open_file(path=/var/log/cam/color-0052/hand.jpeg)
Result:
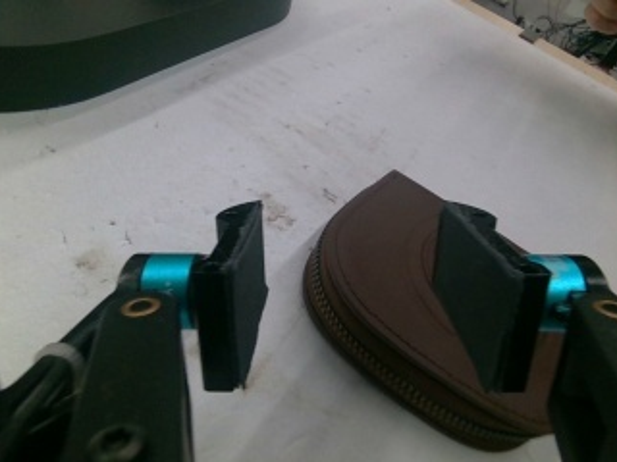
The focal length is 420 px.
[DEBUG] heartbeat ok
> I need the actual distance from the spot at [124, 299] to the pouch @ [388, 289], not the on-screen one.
About 9.0 cm, straight-line.
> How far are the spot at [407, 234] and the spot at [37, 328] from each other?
13.0 cm
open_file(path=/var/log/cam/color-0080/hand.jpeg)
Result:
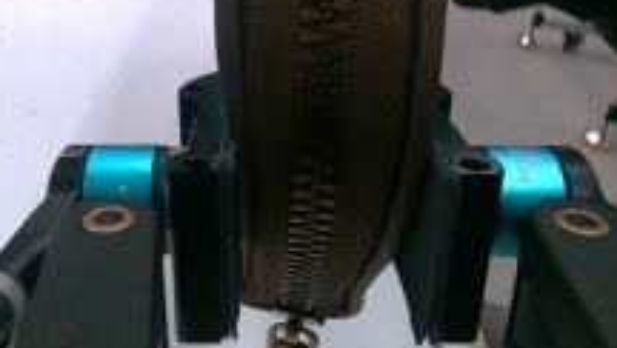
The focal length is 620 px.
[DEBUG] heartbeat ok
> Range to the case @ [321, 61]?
Roughly 8.1 cm from the viewpoint.
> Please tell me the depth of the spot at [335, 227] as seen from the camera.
Roughly 9.1 cm.
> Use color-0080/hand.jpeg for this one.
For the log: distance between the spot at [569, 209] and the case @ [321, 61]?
Straight line: 3.6 cm.
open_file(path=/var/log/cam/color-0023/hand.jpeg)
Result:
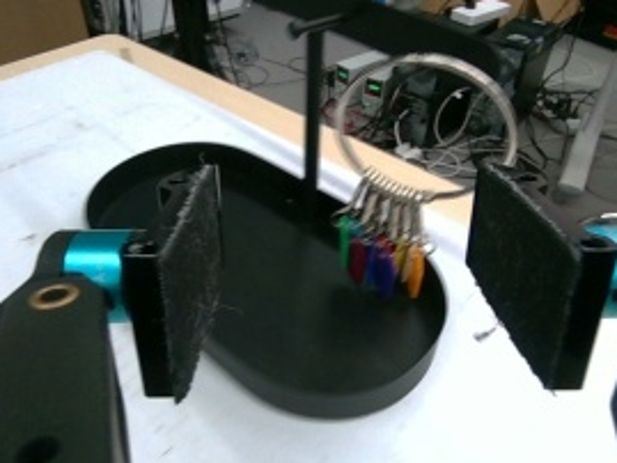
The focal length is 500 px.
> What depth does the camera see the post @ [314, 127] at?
About 34.8 cm from the camera.
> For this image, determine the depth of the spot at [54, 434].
The spot at [54, 434] sits about 4.9 cm away.
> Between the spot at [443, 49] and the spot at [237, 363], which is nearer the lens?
The spot at [443, 49] is nearer the lens.
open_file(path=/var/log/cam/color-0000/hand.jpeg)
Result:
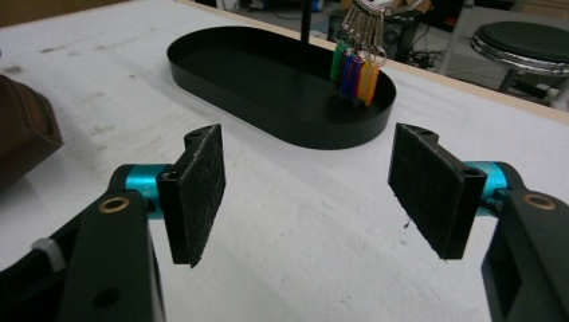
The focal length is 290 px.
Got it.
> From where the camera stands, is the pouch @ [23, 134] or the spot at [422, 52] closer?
It looks like the pouch @ [23, 134] is nearer.
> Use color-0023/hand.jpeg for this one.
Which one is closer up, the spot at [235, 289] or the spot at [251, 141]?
I'd say the spot at [235, 289].
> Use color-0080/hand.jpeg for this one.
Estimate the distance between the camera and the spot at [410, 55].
Roughly 8.1 cm from the viewpoint.
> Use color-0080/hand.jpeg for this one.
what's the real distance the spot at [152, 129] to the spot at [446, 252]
24.7 cm
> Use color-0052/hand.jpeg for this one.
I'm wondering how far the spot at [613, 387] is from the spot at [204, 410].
Best guess: 10.7 cm.
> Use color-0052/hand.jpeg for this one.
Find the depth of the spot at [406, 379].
That's 13.4 cm.
